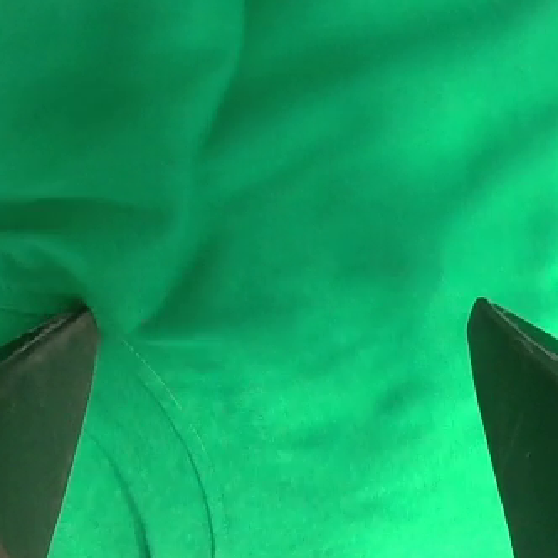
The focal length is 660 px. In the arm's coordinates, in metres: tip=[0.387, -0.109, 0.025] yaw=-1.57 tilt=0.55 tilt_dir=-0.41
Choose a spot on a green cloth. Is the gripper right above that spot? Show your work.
Green cloth: at (266, 96)
Where the gripper would land: (269, 308)
Gap right in the picture ≈ 0.000 m
Gap up in the picture ≈ 0.050 m
Picture right, in the arm's axes = (cos(yaw), sin(yaw)) = (cos(-1.57), sin(-1.57)) = (0.001, -1.000)
Picture up, in the arm's axes = (-sin(yaw), cos(yaw)) = (1.000, 0.001)
Move = gap right × picture right + gap up × picture up = 0.000 × (0.001, -1.000) + 0.050 × (1.000, 0.001) = (0.050, 0.000) m
Target = tip + move = (0.387, -0.109) + (0.050, 0.000) = (0.437, -0.109) m
Length of the move = √(0.050² + 0.000²) = 0.050 m
Lined up (within 0.02 m)? 0.050 ≥ 0.02, so no
